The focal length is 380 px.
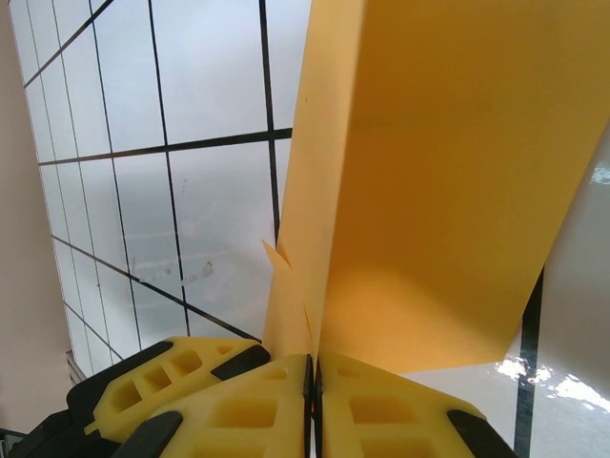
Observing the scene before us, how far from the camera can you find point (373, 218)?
109 millimetres

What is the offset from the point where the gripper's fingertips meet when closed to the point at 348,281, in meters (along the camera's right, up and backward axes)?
(0.012, 0.020, -0.024)

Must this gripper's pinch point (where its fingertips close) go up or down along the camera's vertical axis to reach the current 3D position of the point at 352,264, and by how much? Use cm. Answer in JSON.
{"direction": "up", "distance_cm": 2.5}

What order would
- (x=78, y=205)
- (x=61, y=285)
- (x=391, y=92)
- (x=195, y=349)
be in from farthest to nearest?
1. (x=61, y=285)
2. (x=78, y=205)
3. (x=195, y=349)
4. (x=391, y=92)

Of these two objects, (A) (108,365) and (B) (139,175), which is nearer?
(B) (139,175)

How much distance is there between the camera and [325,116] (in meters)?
0.12

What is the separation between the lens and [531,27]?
79mm

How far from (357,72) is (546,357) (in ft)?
0.29

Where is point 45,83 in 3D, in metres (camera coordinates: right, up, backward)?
(-0.288, 0.166, -0.414)

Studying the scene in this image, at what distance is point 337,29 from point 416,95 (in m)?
0.04

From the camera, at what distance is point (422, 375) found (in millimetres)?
122

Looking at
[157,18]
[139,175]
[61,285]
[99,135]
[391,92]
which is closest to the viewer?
[391,92]

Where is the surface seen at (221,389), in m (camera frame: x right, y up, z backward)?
(-0.016, -0.030, -0.072)

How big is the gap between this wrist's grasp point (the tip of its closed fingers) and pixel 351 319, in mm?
31

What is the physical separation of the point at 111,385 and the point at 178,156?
12.8 centimetres

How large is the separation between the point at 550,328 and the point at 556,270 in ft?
0.05

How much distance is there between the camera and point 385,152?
4.00 inches

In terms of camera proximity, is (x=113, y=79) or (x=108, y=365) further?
(x=108, y=365)

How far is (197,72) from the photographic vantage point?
188 mm

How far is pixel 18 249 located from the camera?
0.54 m

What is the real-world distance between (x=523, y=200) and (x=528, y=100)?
0.02 metres

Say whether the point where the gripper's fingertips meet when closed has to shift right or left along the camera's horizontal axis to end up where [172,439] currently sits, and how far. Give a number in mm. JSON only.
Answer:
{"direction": "left", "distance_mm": 22}

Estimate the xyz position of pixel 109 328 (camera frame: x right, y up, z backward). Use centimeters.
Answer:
(-20.9, -10.2, -39.9)

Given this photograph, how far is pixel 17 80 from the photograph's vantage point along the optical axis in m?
0.51

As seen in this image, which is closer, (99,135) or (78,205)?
(99,135)

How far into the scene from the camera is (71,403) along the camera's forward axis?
0.440 ft

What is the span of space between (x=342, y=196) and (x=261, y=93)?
7.2 centimetres
